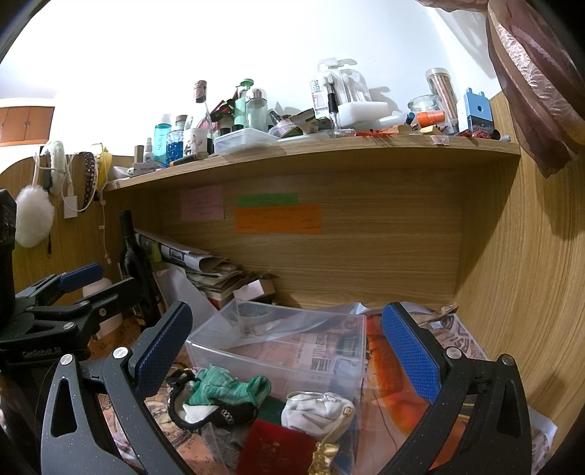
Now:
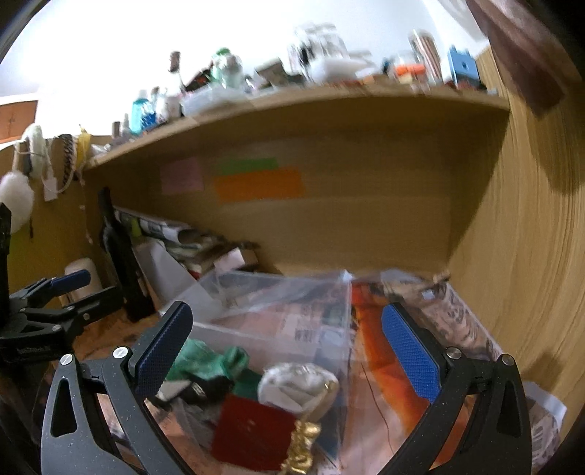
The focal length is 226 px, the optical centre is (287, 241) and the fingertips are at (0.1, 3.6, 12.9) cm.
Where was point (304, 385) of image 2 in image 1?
[324, 411]
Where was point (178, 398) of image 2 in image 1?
[209, 423]
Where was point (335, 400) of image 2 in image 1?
[351, 424]
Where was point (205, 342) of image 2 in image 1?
[228, 370]
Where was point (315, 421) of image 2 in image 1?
[333, 442]
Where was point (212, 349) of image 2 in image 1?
[235, 376]
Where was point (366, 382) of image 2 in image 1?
[378, 407]
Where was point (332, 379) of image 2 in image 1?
[349, 406]
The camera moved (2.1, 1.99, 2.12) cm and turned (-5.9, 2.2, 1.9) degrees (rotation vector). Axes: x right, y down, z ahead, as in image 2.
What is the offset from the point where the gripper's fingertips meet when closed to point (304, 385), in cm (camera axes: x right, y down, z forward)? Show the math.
Same point in image 1: (324, 411)
Lens distortion: too large to triangulate
Depth by eye ≈ 19.1 cm
Right of the camera ≈ 1.7 cm
Down from the camera ≈ 14.3 cm
From the fingertips = (right, down, depth) - fingertips = (1.7, 14.3, 19.1) - (0.1, 3.6, 12.9) = (1.6, 10.7, 6.2) cm
Between the fingers? no
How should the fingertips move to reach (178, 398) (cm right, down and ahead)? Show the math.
Same point in image 1: (209, 423)
Lens distortion: too large to triangulate
Depth by eye ≈ 16.0 cm
Right of the camera ≈ -10.5 cm
Down from the camera ≈ 15.2 cm
From the fingertips = (right, down, depth) - fingertips = (-10.5, 15.2, 16.0) - (0.1, 3.6, 12.9) = (-10.6, 11.6, 3.1) cm
Between the fingers? no
